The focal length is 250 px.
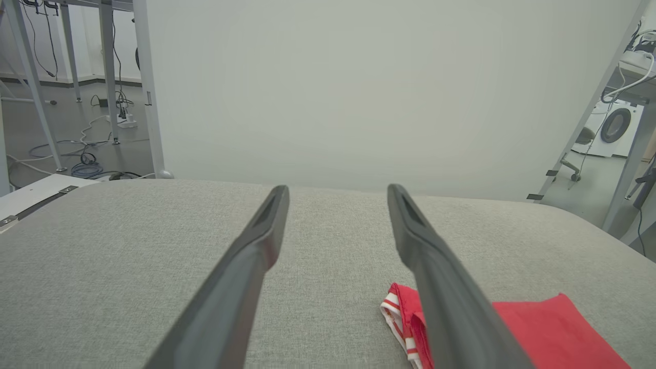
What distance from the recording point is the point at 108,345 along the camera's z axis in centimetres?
19.3

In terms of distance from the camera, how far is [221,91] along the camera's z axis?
60.5 cm

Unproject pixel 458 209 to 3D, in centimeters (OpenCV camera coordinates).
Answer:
(26.2, 6.7, 49.4)

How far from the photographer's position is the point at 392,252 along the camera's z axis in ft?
1.09

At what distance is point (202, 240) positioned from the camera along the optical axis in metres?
0.31

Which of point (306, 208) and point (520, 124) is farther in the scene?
point (520, 124)

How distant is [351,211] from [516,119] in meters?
0.61

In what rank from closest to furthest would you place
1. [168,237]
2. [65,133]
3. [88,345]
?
[88,345] < [168,237] < [65,133]

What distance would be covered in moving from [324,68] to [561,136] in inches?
29.27

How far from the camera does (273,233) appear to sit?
8.4 cm

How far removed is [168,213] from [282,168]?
384 millimetres

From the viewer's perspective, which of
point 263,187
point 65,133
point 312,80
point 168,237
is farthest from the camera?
point 65,133

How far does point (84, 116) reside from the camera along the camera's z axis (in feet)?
5.55

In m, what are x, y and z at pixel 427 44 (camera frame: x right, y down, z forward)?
(0.237, -0.311, 0.587)

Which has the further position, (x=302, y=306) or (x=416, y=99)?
(x=416, y=99)

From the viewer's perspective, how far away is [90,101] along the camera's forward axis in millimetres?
1951

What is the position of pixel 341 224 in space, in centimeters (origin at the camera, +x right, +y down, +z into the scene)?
(2.1, 7.3, 37.4)

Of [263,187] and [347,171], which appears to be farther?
[347,171]

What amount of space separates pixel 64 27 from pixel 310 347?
2726 mm

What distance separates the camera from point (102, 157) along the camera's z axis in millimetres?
1216

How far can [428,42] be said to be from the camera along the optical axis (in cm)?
58.5

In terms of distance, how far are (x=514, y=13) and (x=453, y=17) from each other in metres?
0.15

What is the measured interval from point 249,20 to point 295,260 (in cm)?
52.0
